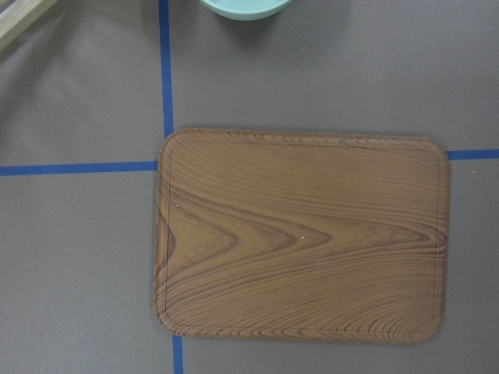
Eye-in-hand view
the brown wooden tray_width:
0.213 m
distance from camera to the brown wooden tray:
0.377 m
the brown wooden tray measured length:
0.303 m
